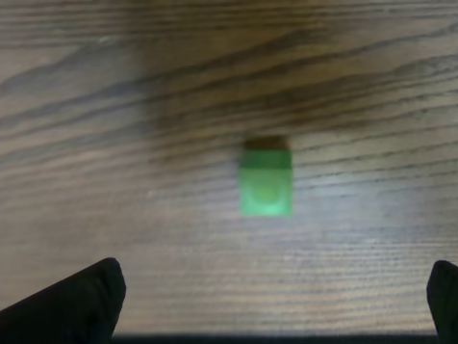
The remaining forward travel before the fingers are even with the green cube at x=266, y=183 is 2.3 in.
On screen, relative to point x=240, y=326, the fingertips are higher.
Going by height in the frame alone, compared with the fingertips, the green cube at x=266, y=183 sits higher.
